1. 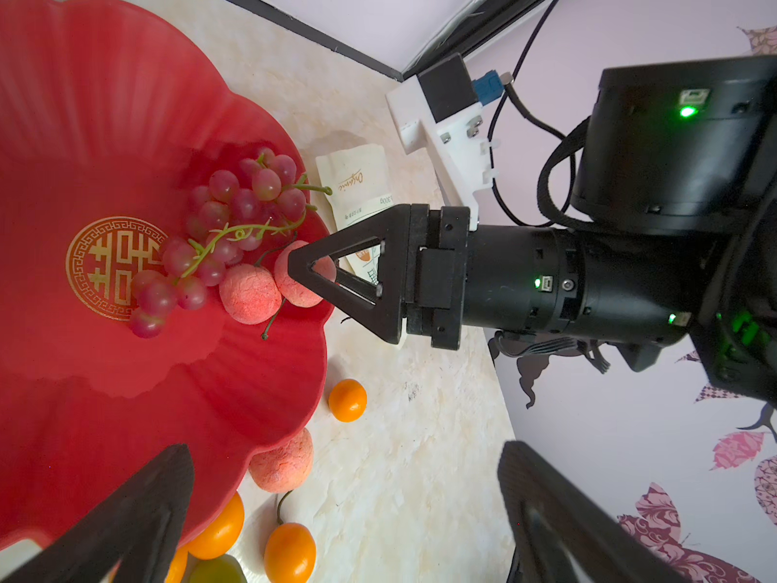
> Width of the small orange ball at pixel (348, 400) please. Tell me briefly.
1.3 inches
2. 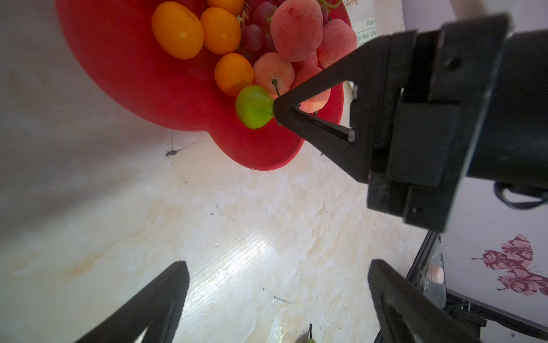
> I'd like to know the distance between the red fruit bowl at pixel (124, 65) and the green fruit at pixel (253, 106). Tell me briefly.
roughly 2.9 inches
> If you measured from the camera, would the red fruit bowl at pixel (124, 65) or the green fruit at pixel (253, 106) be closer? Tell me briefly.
The nearer one is the red fruit bowl.
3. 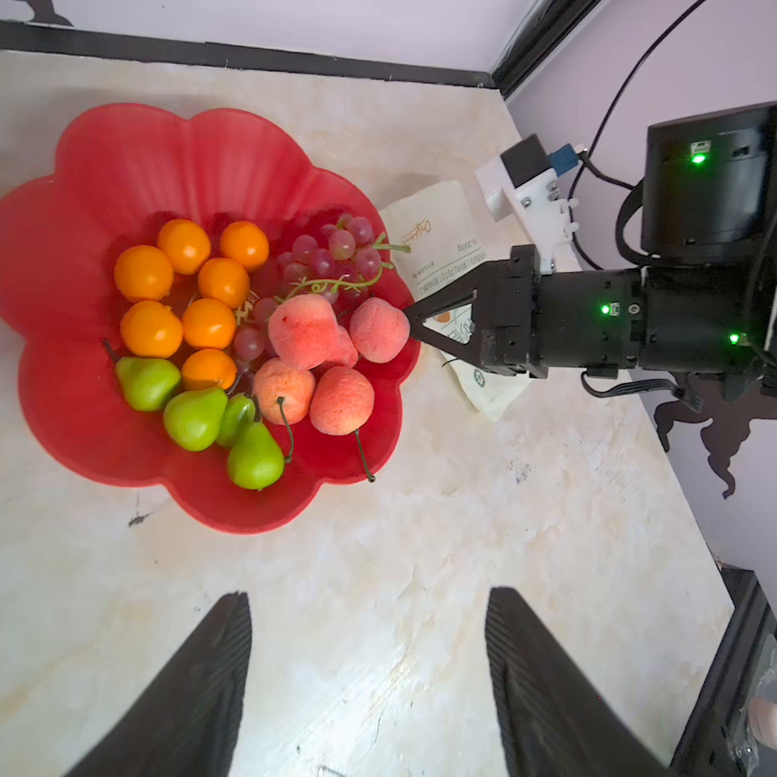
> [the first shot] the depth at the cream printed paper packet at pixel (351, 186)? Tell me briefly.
The depth is 13.6 inches.
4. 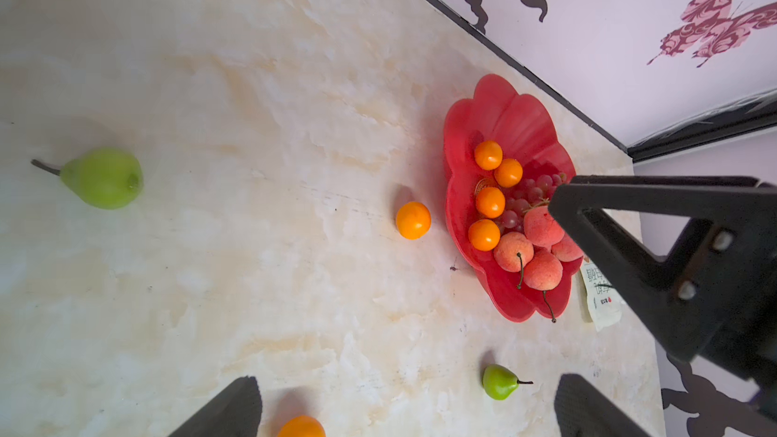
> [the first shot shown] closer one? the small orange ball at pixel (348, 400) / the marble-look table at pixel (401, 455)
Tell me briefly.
It's the small orange ball.
